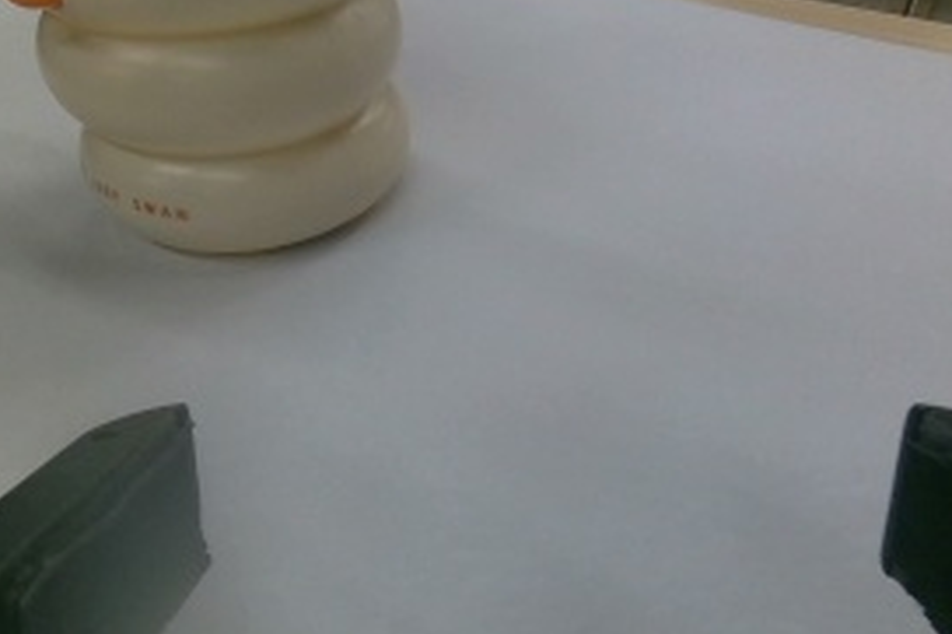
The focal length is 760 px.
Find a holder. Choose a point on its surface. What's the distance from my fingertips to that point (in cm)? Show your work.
Where the fingertips would meet: pixel (531, 428), depth ≈ 11.2 cm
Holder: pixel (239, 106), depth ≈ 19.3 cm
Ahead = object depth - fingertip depth = 19.3 - 11.2 = 8.1 cm
Right of the fingertips ≈ -6.8 cm
Down from the fingertips ≈ -7.7 cm
Total distance = √(ahead² + right² + down²) = √(8.1² + (-6.8)² + (-7.7)²) = 13.1 cm
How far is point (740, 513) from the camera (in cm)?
16.1
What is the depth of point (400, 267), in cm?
22.5
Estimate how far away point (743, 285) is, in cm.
21.6
